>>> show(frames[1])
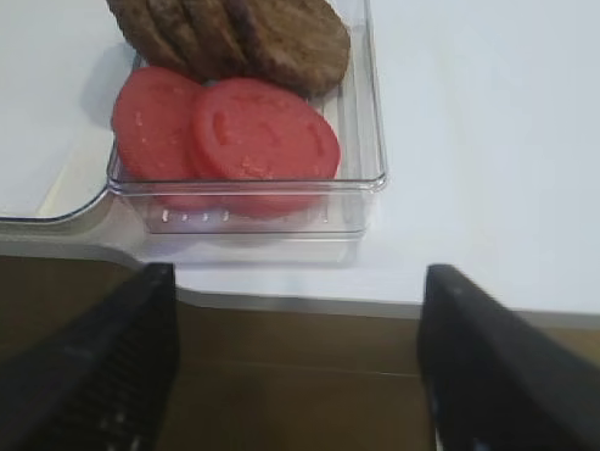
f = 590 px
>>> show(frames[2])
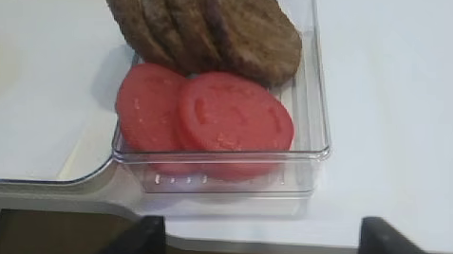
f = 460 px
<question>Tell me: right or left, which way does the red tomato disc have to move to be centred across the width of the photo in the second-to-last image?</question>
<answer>right</answer>
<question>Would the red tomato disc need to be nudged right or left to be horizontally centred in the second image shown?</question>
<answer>right</answer>
